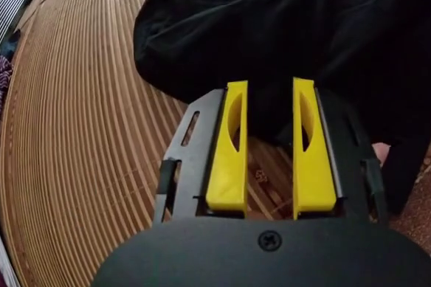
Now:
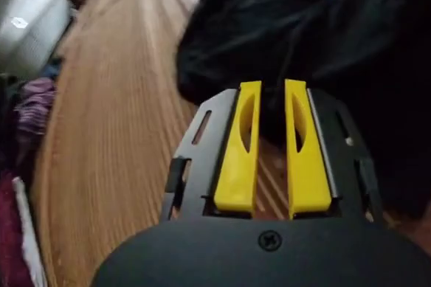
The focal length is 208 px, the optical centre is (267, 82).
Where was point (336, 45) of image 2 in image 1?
[319, 25]
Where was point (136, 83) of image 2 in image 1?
[91, 60]
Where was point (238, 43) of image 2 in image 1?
[207, 16]
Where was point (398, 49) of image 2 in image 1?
[387, 36]
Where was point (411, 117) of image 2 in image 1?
[397, 110]
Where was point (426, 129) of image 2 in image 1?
[412, 124]
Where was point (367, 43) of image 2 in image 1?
[354, 25]
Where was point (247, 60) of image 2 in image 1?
[216, 36]
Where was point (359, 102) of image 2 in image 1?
[342, 91]
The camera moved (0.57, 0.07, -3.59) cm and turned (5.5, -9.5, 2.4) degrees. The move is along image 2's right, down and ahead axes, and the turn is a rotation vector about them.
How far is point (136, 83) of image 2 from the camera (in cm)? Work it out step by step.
In image 1: (91, 60)
Lens distortion: too large to triangulate
Depth ≈ 42.1 cm
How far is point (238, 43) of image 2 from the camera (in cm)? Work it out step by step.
In image 1: (207, 16)
Lens distortion: small
With the camera's turn undone = (207, 16) rotated by (-5.5, 9.5, -2.4) degrees = (242, 41)
Parallax in x = 242 - 238 = 4 px, too small to triangulate
Depth ≈ 32.2 cm
